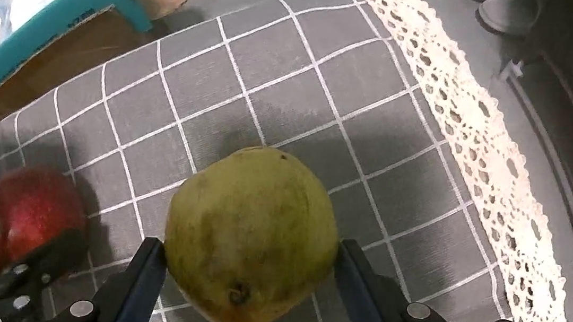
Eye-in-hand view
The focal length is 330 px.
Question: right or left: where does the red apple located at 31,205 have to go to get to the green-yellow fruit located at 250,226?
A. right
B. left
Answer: A.

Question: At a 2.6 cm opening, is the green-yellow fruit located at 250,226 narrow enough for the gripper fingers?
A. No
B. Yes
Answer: A.

